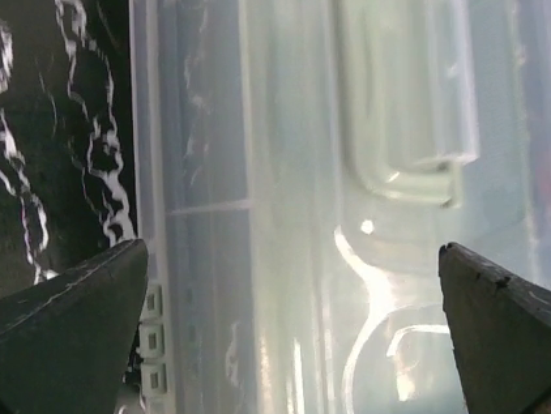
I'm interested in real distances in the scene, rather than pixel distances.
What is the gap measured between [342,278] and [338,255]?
0.40 inches

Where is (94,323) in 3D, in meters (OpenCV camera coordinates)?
(-0.039, 0.025, 0.114)

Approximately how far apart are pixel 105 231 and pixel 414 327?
0.230 meters

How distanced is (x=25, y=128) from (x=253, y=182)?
0.219 m

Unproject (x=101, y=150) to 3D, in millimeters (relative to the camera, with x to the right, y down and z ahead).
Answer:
(-124, -40, 366)

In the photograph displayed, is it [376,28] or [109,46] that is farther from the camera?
[109,46]

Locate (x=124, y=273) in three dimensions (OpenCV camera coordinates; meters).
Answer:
(-0.038, 0.017, 0.132)

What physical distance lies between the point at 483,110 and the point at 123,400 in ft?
0.995

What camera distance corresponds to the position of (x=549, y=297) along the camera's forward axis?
100 mm

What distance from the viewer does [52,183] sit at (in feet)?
1.155

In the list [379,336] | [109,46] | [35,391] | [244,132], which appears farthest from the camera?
[109,46]

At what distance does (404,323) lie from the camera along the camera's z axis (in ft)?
0.755

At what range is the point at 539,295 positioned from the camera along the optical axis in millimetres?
100

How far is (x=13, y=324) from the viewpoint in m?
0.087

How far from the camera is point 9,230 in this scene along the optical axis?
0.340 m

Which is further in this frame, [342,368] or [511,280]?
[342,368]

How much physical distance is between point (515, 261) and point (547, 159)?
0.190 feet

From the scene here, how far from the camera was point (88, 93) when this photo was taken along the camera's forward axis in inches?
14.32

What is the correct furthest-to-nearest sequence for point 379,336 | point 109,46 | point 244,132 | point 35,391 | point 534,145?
point 109,46 > point 534,145 > point 379,336 > point 244,132 > point 35,391

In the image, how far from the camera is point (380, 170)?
0.707 ft

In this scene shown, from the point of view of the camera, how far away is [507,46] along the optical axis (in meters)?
0.244

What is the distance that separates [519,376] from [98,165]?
325mm

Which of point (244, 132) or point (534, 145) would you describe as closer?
point (244, 132)
